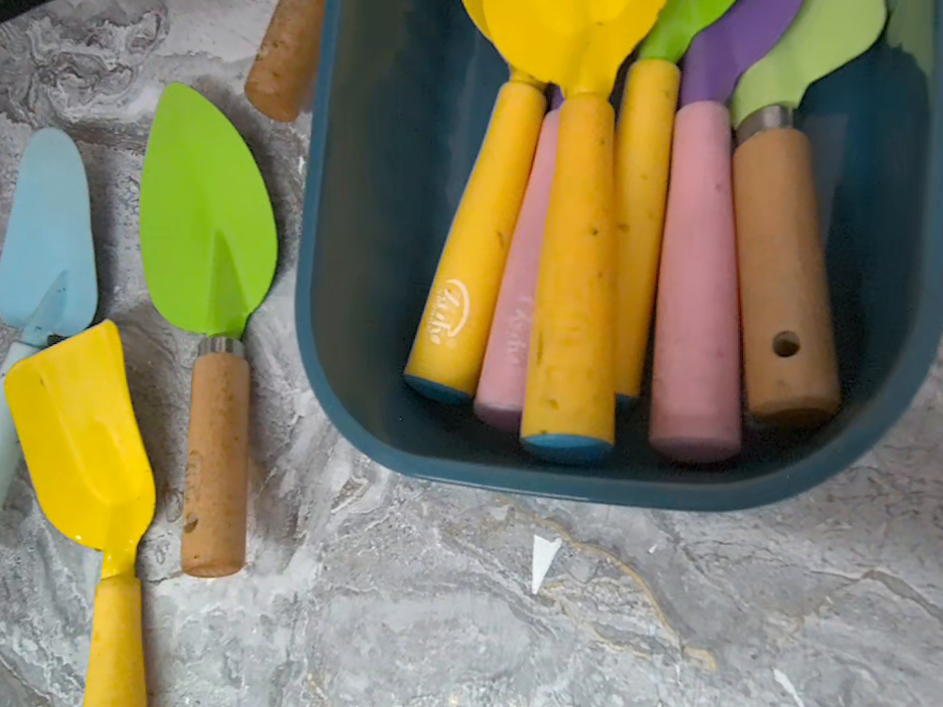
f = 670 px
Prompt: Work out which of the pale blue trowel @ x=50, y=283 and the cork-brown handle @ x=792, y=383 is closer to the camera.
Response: the cork-brown handle

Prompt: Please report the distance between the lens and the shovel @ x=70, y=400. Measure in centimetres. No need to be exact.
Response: around 29 cm

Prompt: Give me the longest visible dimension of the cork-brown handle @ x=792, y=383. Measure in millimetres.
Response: around 81 mm

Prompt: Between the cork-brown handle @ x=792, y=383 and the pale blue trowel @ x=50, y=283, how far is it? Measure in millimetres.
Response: around 330 mm

